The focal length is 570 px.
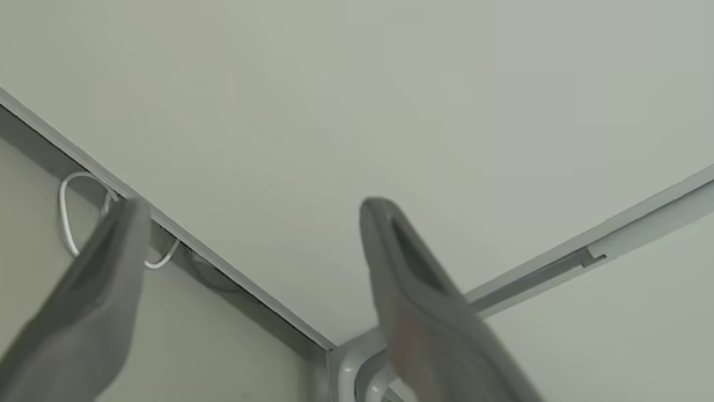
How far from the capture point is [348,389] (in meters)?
0.95

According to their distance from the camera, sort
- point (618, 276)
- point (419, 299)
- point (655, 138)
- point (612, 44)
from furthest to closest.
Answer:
point (618, 276), point (655, 138), point (612, 44), point (419, 299)

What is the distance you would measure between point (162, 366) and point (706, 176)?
2.495ft

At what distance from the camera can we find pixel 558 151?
2.493 feet

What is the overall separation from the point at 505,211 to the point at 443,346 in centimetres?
76.4

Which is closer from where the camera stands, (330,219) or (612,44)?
(612,44)

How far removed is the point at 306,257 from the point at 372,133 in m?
0.23

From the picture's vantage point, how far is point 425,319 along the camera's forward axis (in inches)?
3.13

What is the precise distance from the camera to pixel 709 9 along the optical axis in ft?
2.16

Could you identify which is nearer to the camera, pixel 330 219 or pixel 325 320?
pixel 330 219

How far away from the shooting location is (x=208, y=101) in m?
0.68

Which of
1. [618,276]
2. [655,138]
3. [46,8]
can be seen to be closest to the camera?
[46,8]

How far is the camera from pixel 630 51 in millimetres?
681

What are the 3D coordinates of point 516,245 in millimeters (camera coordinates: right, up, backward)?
(226, -62, -857)

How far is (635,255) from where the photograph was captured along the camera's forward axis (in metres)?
0.88

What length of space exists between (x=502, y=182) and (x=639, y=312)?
1.176 ft

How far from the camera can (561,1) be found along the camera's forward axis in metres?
0.64

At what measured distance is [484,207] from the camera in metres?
0.81

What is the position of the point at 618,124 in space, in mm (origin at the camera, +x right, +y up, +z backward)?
(319, 95, -742)

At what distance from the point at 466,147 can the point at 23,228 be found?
1.865ft

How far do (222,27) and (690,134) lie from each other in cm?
59.0

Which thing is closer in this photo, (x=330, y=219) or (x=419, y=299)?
(x=419, y=299)

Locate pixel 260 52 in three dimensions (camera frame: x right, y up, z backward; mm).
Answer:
(-110, 172, -641)
